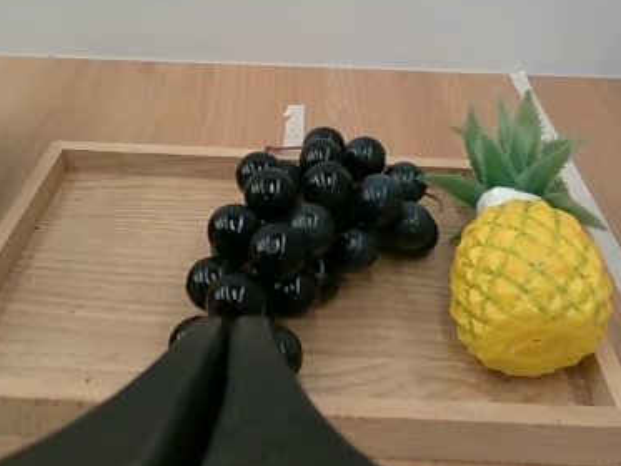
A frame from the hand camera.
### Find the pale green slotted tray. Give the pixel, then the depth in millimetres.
I don't see any pale green slotted tray in this image.

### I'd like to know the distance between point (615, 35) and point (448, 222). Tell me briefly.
roughly 238 mm

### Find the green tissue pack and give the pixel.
This photo doesn't show any green tissue pack.

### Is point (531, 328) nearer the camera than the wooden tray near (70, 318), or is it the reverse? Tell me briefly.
Point (531, 328) is in front.

